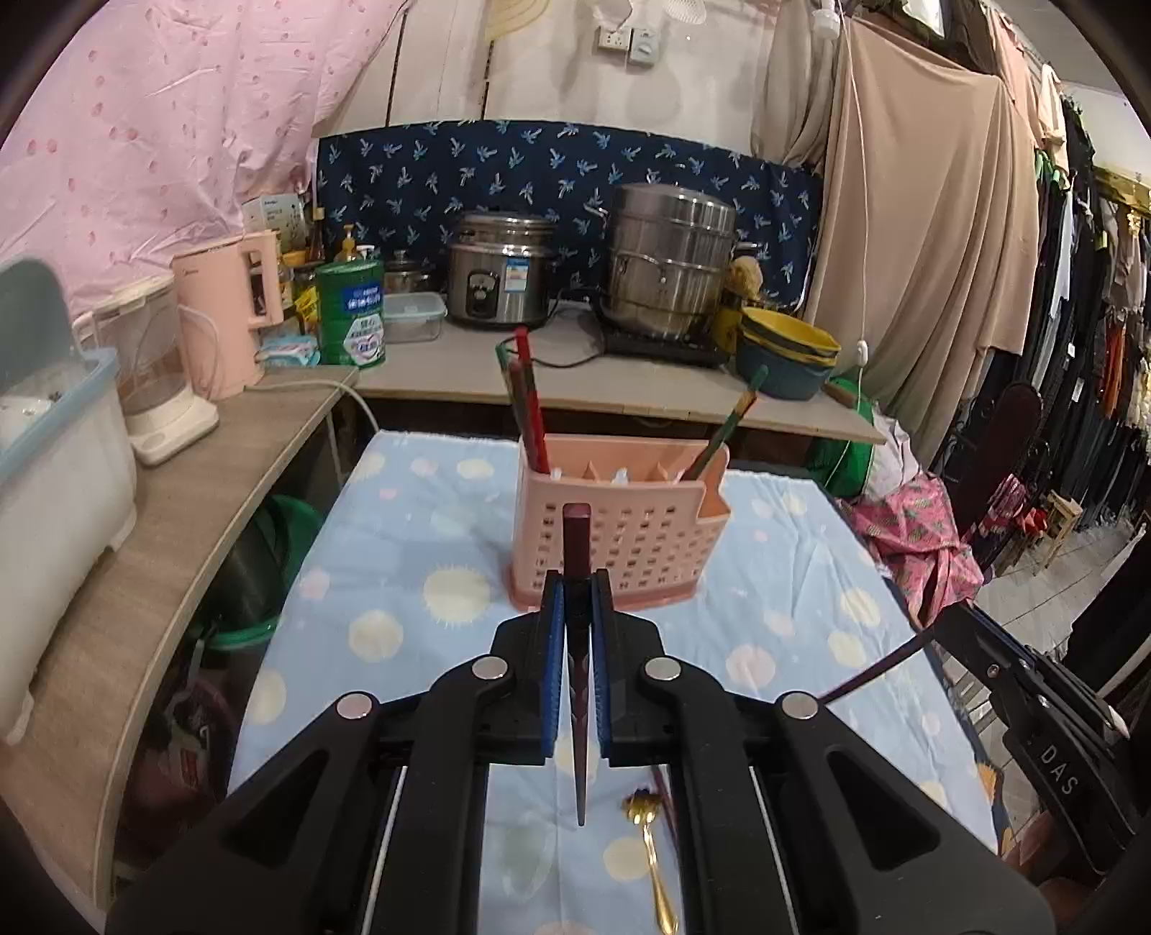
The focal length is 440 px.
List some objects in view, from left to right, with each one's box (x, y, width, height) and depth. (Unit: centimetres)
pink electric kettle: [172, 231, 111, 170], 46.1 cm
green plastic bucket: [188, 495, 136, 159], 67.1 cm
green can: [317, 260, 68, 108], 65.2 cm
clear plastic container: [383, 293, 64, 52], 79.4 cm
silver rice cooker: [447, 212, 108, 117], 84.5 cm
pink plastic basket: [509, 435, 221, 174], 35.1 cm
stainless steel steamer pot: [604, 183, 132, 157], 77.6 cm
yellow plastic basin: [742, 306, 100, 52], 94.0 cm

